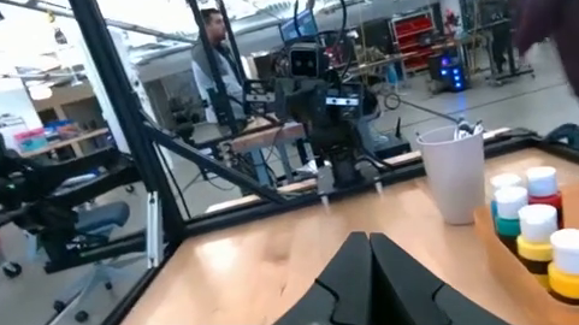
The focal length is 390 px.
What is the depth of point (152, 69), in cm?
450.2
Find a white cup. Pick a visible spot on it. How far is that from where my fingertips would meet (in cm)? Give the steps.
Where the fingertips would meet: pixel (371, 250), depth ≈ 10.9 cm
White cup: pixel (454, 160), depth ≈ 50.4 cm
Forward = object depth − fingertip depth = 50.4 − 10.9 = 39.5 cm
Right of the fingertips ≈ 14.5 cm
Down from the fingertips ≈ -4.8 cm
Total distance = √(forward² + right² + down²) = √(39.5² + 14.5² + (-4.8)²) = 42.4 cm
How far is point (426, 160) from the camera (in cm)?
53.4
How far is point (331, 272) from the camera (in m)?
0.08
